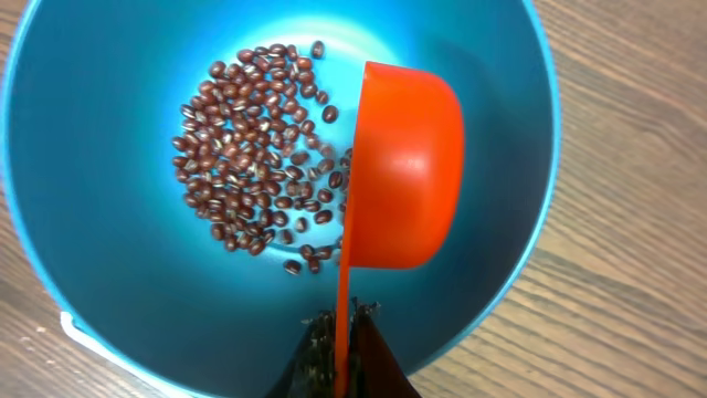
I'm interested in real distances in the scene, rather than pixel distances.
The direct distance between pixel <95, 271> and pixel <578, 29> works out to 264 millimeters.
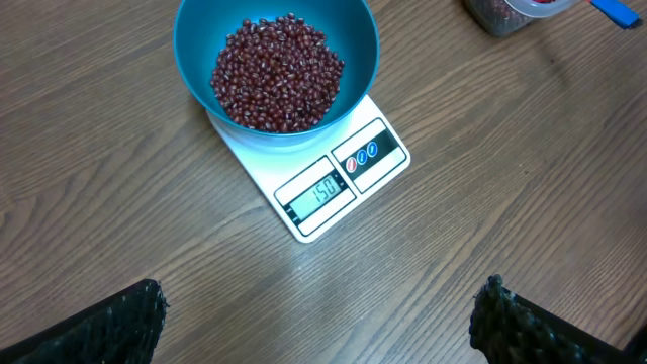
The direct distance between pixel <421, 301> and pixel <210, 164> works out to 262 millimeters.
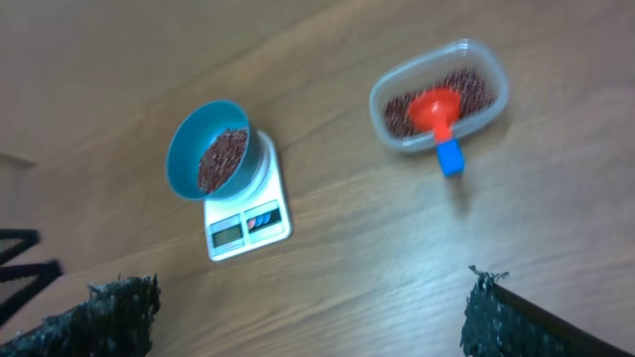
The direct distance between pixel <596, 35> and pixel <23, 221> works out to 1278 millimeters.
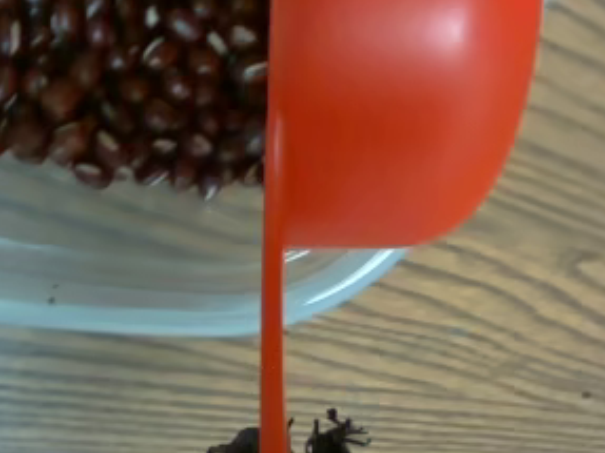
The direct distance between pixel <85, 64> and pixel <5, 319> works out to 90 millimeters.
